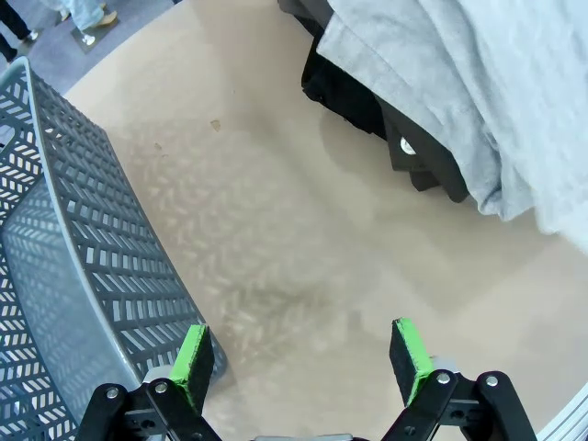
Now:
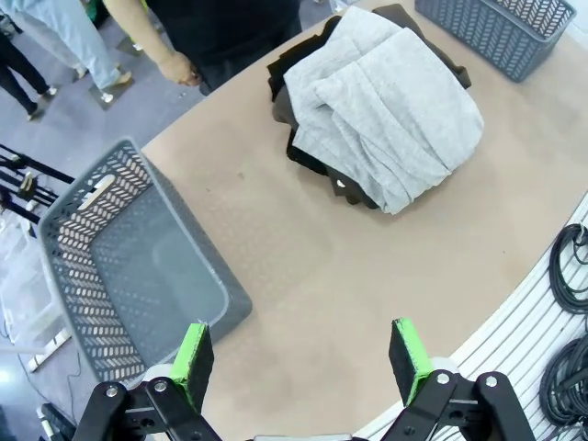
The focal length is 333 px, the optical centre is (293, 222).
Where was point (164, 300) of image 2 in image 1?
[89, 331]
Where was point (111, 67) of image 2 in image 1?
[94, 6]
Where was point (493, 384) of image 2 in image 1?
on the gripper
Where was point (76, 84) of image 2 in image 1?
[58, 26]
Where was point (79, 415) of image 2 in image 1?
hidden
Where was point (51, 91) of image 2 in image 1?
[33, 36]
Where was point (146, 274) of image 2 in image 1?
[64, 284]
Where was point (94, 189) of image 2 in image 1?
out of view
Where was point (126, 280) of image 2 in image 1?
[40, 290]
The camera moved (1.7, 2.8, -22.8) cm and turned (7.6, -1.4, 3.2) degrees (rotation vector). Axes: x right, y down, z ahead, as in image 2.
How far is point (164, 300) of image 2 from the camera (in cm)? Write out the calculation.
Same point in image 1: (89, 331)
Lens distortion: too large to triangulate
Depth by eye ≈ 48.1 cm
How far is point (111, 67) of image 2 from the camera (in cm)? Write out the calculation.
Same point in image 1: (94, 6)
Lens distortion: too large to triangulate
Depth by eye ≈ 171.6 cm
